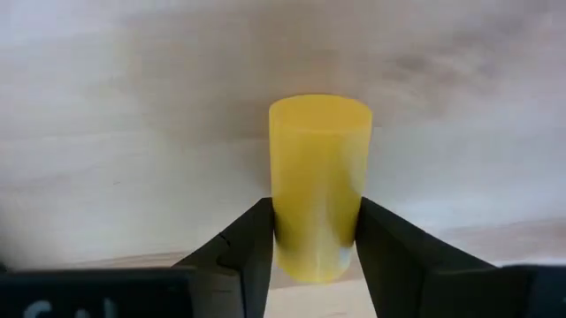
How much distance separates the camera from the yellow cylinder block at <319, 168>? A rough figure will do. 3 in
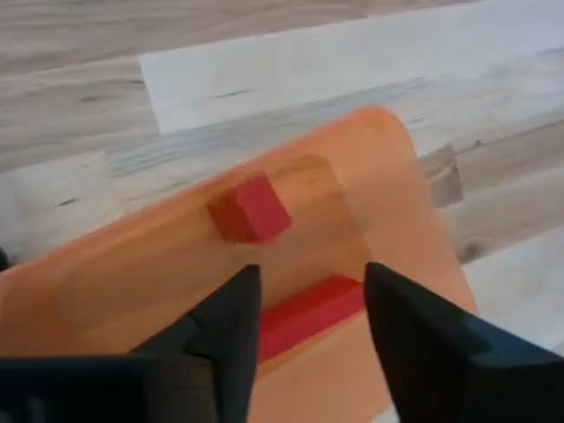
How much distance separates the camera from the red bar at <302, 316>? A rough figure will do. 8 in
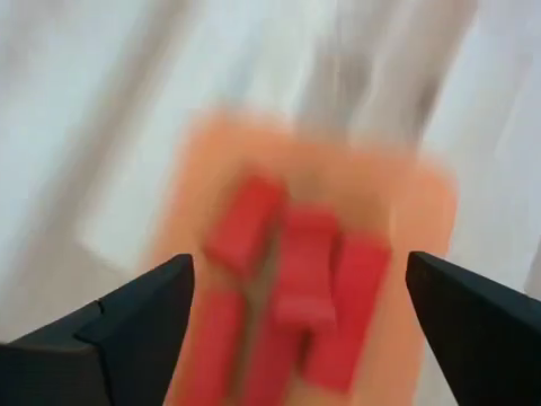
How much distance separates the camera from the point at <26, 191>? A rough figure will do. 9 in
